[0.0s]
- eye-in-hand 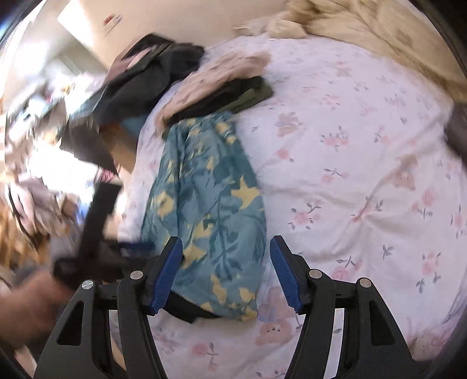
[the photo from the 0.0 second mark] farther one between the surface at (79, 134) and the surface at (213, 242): surface at (79, 134)
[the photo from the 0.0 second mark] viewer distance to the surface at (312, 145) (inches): 11
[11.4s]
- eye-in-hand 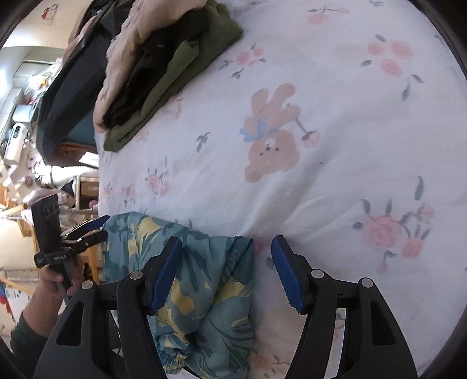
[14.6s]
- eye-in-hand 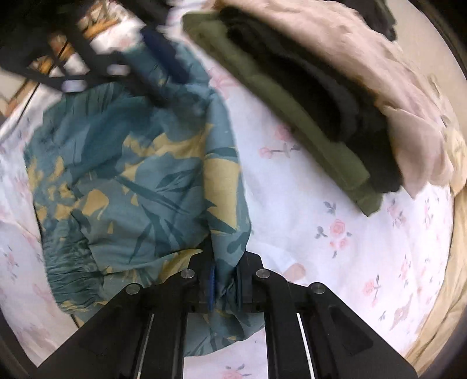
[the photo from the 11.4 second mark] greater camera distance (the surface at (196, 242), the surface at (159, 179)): surface at (159, 179)
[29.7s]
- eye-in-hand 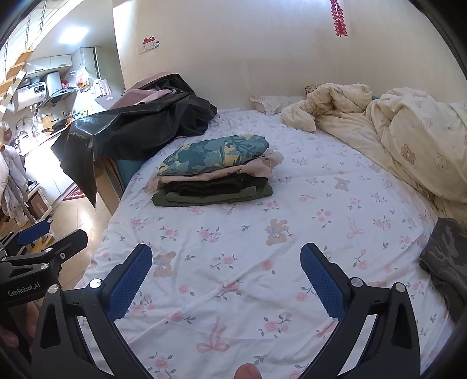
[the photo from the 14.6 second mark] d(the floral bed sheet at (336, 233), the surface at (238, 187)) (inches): 4
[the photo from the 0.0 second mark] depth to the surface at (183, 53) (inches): 31
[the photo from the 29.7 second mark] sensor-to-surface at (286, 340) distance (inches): 7
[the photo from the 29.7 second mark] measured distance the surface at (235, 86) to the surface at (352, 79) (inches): 45
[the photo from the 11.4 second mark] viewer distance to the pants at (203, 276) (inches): 4
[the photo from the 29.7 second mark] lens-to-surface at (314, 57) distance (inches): 43
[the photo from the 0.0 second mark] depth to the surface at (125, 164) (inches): 34
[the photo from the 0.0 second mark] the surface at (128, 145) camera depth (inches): 22
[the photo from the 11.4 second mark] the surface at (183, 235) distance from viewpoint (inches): 5
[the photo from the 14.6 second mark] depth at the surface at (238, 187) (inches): 4
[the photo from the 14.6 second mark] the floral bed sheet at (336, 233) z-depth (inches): 5
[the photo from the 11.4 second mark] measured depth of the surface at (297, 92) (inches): 4
